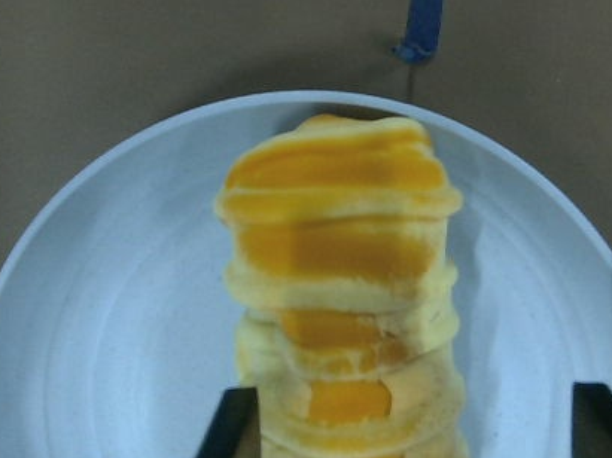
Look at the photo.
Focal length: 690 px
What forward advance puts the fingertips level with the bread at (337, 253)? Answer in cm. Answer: 1.7 centimeters
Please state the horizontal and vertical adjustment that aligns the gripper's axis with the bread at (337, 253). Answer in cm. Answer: left 1.8 centimeters, up 3.4 centimeters
